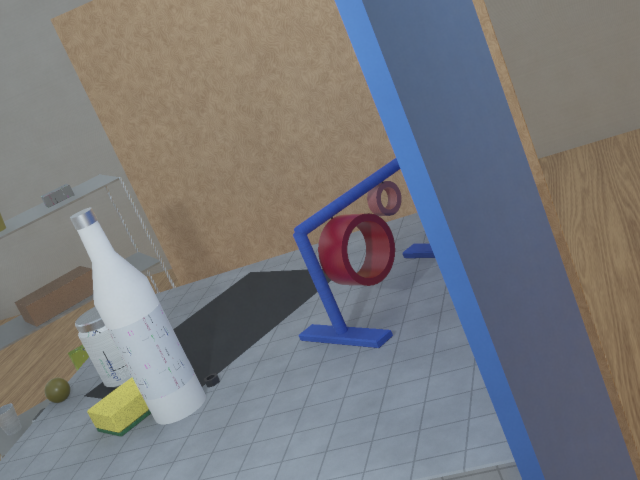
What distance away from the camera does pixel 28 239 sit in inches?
215.26

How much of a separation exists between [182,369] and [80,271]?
1898 mm

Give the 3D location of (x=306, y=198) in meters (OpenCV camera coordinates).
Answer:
(-0.028, -0.085, 1.871)

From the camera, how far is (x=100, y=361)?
1.40 metres

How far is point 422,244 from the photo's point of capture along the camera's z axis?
1432 millimetres

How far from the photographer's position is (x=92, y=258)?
117.4 cm

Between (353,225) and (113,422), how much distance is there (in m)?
0.42

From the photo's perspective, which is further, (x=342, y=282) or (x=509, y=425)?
(x=342, y=282)

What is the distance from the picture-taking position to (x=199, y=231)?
1951 mm

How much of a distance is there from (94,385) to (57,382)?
0.06m

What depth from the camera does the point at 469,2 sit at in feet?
4.69

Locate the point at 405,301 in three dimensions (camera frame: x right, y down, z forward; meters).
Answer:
(0.120, 0.086, 1.286)

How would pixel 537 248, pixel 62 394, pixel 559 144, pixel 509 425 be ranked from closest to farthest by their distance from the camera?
pixel 509 425 < pixel 537 248 < pixel 62 394 < pixel 559 144

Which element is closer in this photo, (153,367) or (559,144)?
(153,367)

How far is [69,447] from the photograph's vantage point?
1.28 m

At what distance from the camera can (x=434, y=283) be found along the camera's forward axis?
1304 millimetres

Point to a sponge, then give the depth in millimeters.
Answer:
(119,410), 1242 millimeters

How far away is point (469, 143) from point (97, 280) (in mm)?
505
